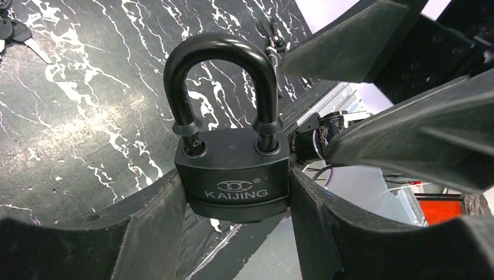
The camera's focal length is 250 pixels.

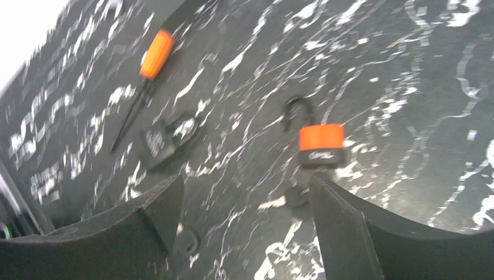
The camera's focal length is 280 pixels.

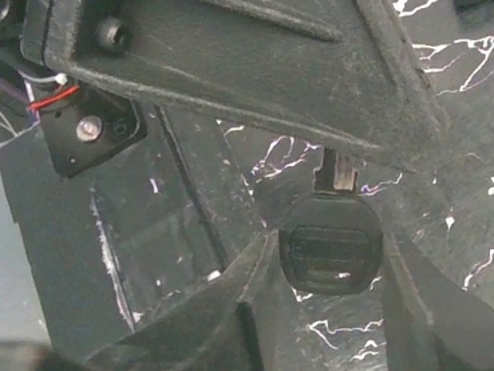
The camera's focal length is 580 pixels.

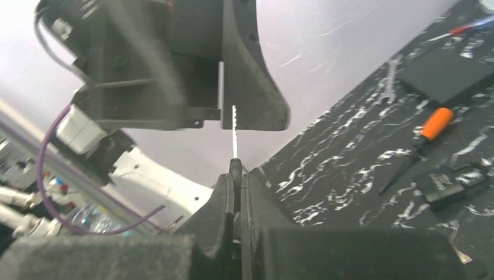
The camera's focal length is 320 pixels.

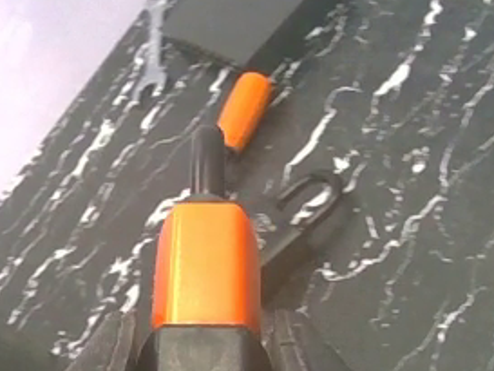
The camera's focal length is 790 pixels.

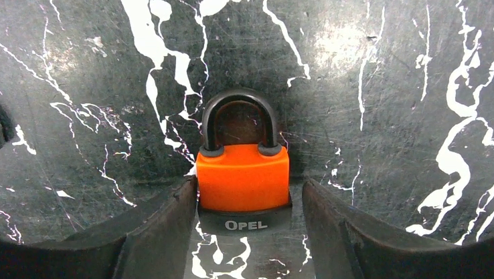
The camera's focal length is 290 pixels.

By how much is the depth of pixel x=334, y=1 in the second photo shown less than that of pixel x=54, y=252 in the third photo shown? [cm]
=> 8.2 cm
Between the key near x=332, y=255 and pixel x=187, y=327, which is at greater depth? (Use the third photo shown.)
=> the key near x=332, y=255
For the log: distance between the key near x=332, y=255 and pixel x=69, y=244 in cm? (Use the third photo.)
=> approx. 29.3 cm
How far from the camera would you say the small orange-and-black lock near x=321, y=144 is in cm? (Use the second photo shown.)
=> approx. 26.9 cm
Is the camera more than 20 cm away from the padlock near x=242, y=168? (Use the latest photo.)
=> no
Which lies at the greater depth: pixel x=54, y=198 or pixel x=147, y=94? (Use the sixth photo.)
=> pixel x=54, y=198
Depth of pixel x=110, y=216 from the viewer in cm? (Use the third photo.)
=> approx. 40.3 cm
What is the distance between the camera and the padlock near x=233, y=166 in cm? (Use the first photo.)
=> approx. 10.7 cm
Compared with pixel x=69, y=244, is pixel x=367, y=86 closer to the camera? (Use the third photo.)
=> yes
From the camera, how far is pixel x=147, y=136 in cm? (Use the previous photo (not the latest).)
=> approx. 65.8 cm
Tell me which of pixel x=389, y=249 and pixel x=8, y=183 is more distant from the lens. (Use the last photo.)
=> pixel x=8, y=183
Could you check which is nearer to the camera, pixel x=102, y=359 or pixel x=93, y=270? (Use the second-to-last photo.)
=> pixel x=102, y=359
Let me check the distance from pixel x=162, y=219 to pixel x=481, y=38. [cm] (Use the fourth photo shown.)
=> approx. 83.0 cm
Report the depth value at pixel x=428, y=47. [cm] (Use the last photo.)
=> approx. 11.8 cm
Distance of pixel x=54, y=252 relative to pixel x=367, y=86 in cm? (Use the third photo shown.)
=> approx. 33.1 cm
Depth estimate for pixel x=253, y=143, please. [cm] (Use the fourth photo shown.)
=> approx. 83.5 cm
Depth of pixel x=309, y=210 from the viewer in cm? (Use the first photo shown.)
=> approx. 10.2 cm
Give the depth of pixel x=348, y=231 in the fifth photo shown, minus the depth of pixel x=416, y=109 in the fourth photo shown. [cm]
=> -15.1 cm
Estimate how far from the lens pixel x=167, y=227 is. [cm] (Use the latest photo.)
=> approx. 9.8 cm
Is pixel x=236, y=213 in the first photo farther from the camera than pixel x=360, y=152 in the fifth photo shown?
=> no
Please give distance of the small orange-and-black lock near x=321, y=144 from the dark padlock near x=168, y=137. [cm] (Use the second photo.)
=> approx. 18.1 cm
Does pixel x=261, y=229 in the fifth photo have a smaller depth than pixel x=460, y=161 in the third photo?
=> no
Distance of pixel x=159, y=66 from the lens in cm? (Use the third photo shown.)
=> approx. 12.7 cm
